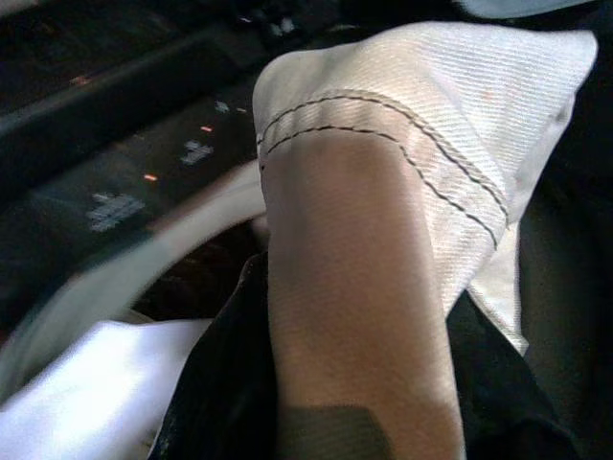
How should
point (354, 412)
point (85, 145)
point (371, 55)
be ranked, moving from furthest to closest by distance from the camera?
point (85, 145) → point (371, 55) → point (354, 412)

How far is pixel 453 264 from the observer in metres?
0.067

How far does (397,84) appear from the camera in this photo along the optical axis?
6.6cm

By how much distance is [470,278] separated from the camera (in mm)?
69

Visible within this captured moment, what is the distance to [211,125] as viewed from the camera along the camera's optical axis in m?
0.310

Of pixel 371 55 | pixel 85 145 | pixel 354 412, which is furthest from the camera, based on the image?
pixel 85 145

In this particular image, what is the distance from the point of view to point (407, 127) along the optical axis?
0.204 feet

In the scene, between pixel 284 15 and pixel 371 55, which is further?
pixel 284 15

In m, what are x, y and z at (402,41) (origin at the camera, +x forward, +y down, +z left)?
(0.076, -0.037, -0.018)

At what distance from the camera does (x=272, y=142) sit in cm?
7.4

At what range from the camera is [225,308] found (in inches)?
2.63

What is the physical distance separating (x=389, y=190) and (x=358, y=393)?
0.029 meters

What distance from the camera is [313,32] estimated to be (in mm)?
342

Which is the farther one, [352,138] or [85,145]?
[85,145]

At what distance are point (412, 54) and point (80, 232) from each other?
28.1cm

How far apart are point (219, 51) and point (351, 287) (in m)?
0.310

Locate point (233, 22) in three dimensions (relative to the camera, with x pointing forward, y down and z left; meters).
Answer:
(0.317, -0.170, 0.063)

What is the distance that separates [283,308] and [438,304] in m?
0.023

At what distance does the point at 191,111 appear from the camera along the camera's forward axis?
30.5cm

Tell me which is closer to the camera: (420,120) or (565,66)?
(420,120)

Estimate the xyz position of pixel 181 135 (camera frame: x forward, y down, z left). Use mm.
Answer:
(303, -74, 100)

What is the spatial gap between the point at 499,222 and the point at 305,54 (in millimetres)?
59
